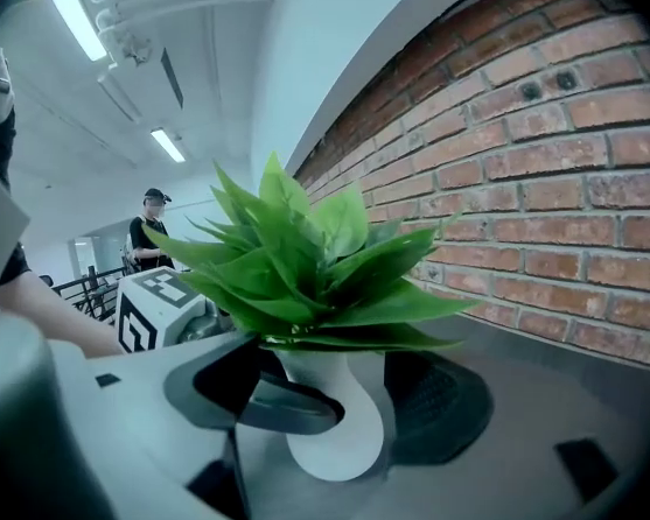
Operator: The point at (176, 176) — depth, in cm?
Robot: 310.2 centimetres
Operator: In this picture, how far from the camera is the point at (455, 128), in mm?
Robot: 273 millimetres
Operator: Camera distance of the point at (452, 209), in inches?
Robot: 13.9 inches
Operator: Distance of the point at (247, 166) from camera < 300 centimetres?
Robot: no
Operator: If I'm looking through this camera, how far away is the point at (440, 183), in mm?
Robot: 357 millimetres
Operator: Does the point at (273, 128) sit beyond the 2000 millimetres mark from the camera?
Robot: no
